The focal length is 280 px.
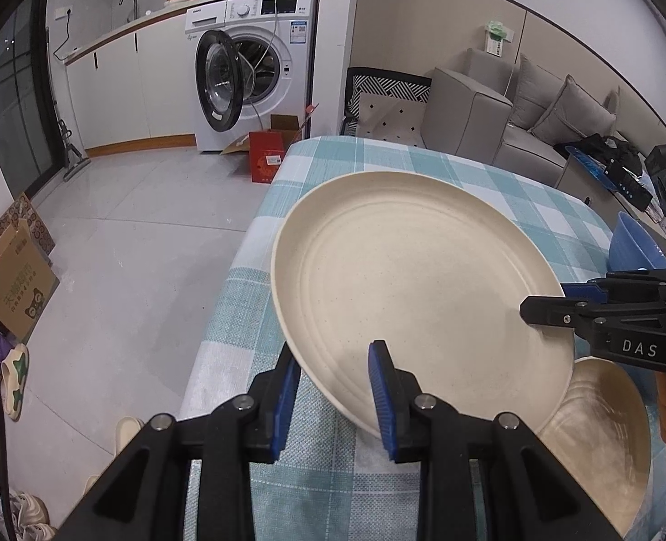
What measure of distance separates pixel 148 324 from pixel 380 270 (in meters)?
0.77

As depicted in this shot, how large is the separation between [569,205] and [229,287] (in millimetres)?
616

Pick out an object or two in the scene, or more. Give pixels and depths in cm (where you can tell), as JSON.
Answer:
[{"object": "table", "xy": [384, 165]}, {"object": "large cream plate", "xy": [420, 284], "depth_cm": 16.2}, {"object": "washing machine", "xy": [256, 65]}, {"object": "grey sofa", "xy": [520, 124], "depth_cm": 116.2}, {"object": "blue bowl", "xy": [634, 247]}]

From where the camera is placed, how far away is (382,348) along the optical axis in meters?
0.11

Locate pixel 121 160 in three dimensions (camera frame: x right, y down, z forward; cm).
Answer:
(-137.9, -72.2, 132.6)

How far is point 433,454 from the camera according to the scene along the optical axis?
5.2 centimetres

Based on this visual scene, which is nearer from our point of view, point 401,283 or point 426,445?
point 426,445

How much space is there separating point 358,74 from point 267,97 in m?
0.67

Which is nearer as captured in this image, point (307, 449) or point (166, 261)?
point (307, 449)

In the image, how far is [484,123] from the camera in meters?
0.86

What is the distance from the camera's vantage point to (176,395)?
0.56 m

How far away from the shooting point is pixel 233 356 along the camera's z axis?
0.18 m

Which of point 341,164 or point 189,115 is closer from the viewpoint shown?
point 341,164

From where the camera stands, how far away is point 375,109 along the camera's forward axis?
1562 millimetres

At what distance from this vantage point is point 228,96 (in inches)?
39.50

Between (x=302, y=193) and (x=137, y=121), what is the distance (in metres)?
1.73

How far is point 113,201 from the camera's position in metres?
1.03

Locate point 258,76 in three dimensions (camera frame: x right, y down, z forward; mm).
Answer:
(-340, -884, 1016)
